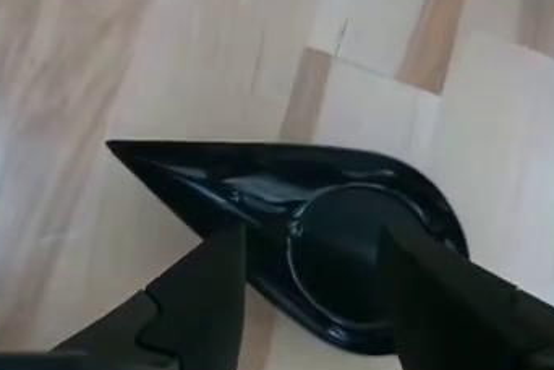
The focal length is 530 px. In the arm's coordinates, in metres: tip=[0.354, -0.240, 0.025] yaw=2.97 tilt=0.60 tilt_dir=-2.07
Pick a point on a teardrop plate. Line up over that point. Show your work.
Teardrop plate: at (230, 179)
Where the gripper would land: (292, 254)
Error right in the picture ≈ -0.017 m
Error up in the picture ≈ 0.017 m
Picture right, in the arm's axes = (cos(yaw), sin(yaw)) = (cos(2.97), sin(2.97)) = (-0.985, 0.171)
Picture up, in the arm's axes = (-sin(yaw), cos(yaw)) = (-0.171, -0.985)
Move = error right × picture right + error up × picture up = -0.017 × (-0.985, 0.171) + 0.017 × (-0.171, -0.985) = (0.014, -0.020) m
New position = tip + move = (0.354, -0.240) + (0.014, -0.020) = (0.368, -0.260) m
Length of the move = √(0.014² + (-0.020)²) = 0.024 m
Lined up to begin with (within 0.02 m)? 0.024 ≥ 0.02, so no
